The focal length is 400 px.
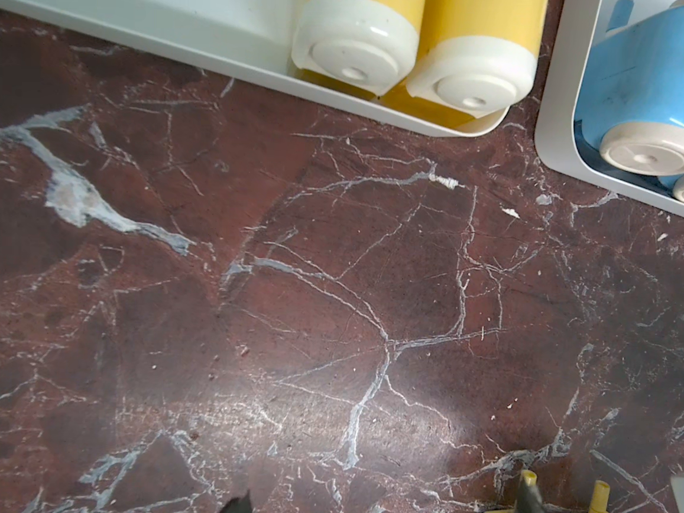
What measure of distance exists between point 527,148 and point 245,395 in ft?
0.76

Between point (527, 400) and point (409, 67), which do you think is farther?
point (527, 400)

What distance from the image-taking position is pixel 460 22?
0.526ft

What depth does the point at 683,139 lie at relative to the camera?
187 mm

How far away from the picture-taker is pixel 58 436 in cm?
21.3

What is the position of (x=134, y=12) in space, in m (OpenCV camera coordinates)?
(-0.096, -0.106, 0.205)

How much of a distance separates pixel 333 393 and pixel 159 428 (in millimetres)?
97

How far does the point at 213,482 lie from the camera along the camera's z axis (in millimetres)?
232

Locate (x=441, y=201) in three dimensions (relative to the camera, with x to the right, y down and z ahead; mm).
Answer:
(65, -32, 250)

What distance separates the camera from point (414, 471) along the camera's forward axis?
26.1cm

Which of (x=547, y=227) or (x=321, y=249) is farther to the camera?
(x=547, y=227)

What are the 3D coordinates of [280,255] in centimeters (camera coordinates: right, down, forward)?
(-3.4, 0.0, 23.1)

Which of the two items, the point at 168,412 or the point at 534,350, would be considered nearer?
the point at 168,412

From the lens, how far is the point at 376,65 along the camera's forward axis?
15.7cm

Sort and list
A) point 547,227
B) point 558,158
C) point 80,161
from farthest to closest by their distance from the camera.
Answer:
point 547,227 > point 558,158 > point 80,161

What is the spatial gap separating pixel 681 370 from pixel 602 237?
0.15 m

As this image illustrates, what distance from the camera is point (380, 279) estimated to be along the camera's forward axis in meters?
0.24

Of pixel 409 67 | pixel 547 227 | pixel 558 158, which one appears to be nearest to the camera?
pixel 409 67

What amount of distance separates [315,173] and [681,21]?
0.647 ft

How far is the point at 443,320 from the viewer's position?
0.26 meters

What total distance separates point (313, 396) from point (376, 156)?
14.0 cm

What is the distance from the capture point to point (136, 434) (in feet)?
0.73
